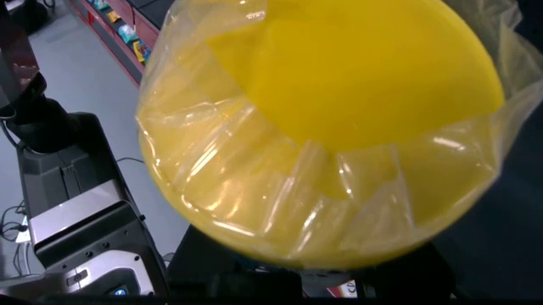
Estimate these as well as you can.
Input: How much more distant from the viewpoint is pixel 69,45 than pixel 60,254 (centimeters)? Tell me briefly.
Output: 154.0 centimeters, approximately.
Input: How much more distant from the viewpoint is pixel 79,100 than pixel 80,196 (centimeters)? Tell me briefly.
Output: 124.9 centimeters, approximately.
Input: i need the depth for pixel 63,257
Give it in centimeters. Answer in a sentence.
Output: Pixel 63,257 sits about 41.5 centimeters away.
